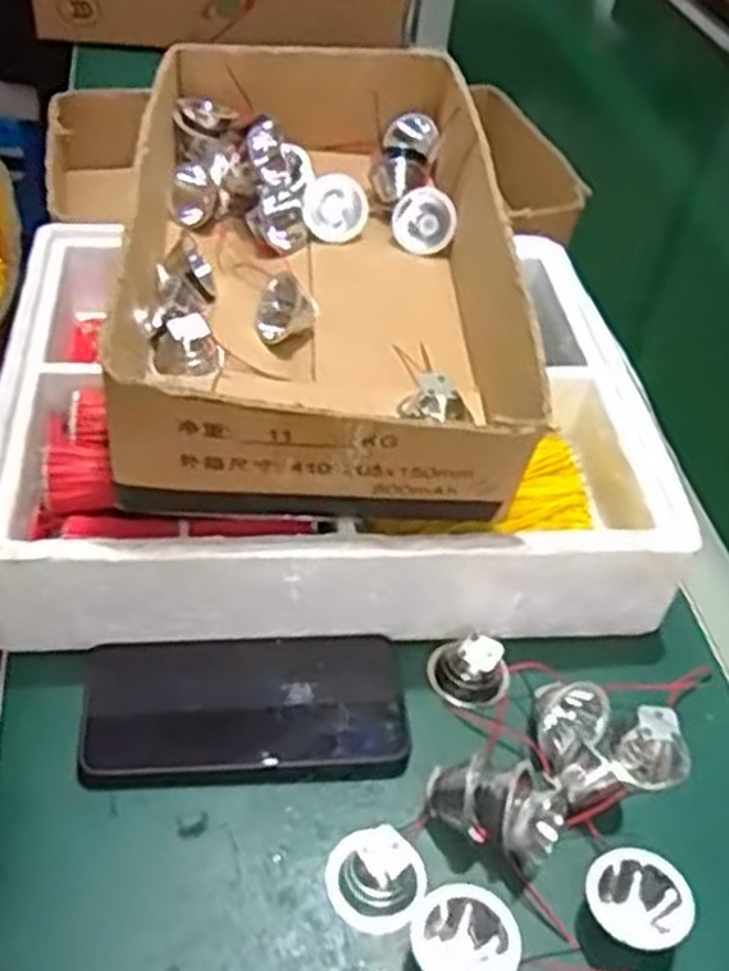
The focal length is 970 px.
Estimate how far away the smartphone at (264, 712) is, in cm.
51.0
